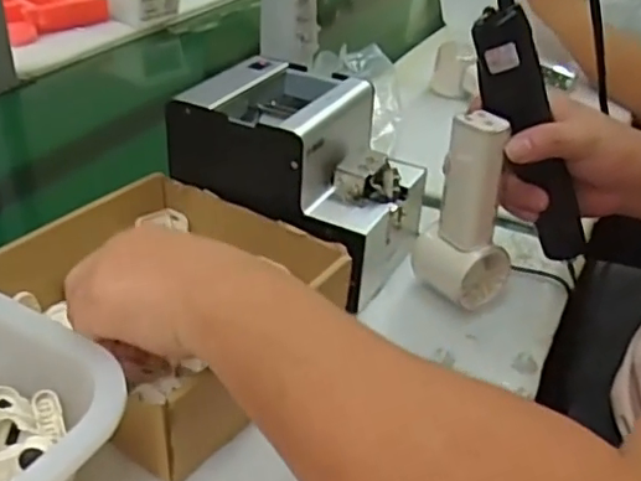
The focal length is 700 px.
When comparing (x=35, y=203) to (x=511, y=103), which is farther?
(x=35, y=203)

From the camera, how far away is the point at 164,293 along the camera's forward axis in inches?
14.33

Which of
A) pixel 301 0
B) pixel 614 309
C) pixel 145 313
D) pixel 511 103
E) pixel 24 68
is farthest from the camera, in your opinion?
pixel 24 68

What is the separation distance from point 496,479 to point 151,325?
197mm

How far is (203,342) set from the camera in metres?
0.354

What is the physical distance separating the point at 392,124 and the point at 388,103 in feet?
0.179

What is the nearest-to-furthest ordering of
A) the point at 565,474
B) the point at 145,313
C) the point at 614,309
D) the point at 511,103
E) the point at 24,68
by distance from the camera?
the point at 565,474
the point at 145,313
the point at 511,103
the point at 614,309
the point at 24,68

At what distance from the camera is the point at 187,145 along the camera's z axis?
0.546 metres

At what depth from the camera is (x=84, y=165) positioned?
1000 millimetres

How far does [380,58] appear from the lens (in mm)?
782

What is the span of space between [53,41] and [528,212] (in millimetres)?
798

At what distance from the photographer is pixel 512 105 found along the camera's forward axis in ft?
1.680

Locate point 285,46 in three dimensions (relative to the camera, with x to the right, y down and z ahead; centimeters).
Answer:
(-3.4, -18.7, 67.1)

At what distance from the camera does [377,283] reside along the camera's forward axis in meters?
0.580

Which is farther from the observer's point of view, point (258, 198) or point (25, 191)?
point (25, 191)

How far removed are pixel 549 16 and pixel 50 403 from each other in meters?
0.971

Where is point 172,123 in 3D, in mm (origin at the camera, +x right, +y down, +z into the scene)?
(-116, -92, 543)

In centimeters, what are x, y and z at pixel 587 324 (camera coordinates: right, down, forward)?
(27.5, 8.7, 73.9)

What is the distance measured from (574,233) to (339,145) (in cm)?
19.7

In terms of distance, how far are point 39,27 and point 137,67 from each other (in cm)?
16.9

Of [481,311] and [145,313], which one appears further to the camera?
[481,311]

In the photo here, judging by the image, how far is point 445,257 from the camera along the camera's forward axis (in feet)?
1.792

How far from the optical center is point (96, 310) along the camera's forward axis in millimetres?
378
